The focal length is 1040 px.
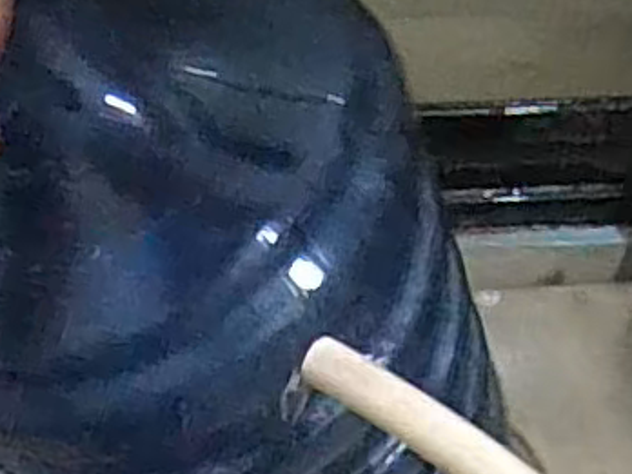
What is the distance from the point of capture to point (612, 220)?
0.96 meters

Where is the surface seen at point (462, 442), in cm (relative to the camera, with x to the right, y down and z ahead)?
(4.7, 6.6, 33.5)

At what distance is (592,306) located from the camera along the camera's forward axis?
868 millimetres

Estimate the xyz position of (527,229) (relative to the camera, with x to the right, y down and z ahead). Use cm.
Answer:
(19.5, -0.7, 95.8)

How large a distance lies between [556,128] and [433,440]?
624 millimetres

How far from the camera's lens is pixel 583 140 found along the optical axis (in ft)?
3.04

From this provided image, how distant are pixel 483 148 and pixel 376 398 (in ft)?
1.92

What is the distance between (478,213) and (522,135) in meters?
0.08

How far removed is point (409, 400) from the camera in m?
0.35

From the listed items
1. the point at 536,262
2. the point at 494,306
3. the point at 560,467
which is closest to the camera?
the point at 560,467

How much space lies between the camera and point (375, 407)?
354 millimetres

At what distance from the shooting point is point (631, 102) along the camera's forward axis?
0.91 meters

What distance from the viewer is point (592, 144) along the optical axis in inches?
36.52

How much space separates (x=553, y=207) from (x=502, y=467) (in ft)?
2.13

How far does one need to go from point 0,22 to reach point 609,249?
73.8cm

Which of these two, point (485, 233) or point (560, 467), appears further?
point (485, 233)

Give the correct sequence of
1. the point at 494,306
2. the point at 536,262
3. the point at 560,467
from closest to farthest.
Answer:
the point at 560,467 < the point at 494,306 < the point at 536,262

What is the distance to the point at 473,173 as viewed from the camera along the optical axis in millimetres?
919

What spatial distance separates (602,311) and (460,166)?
0.568 ft

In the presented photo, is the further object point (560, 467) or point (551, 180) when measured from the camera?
point (551, 180)

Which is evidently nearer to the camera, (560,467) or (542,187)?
(560,467)

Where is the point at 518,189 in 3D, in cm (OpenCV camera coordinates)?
(18.3, -4.3, 93.6)

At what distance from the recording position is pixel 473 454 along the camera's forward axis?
33.1 cm
